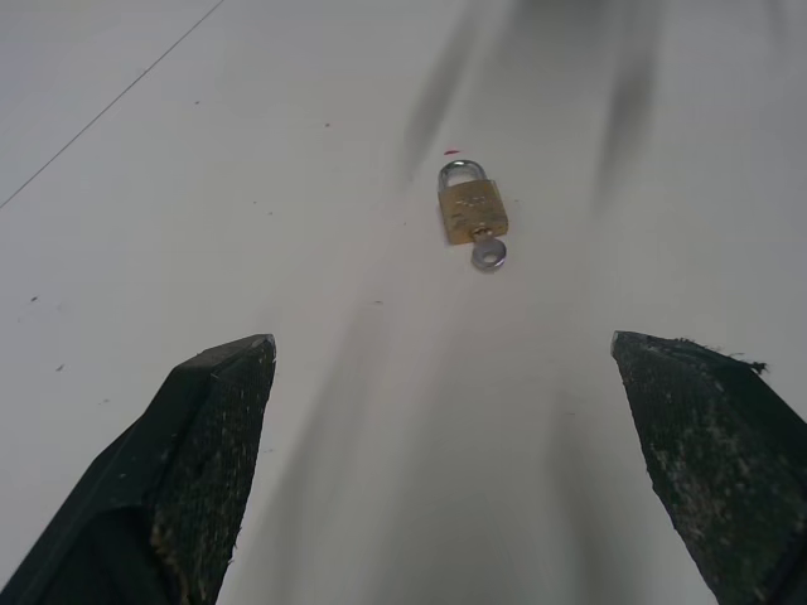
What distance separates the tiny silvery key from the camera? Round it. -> 18 centimeters
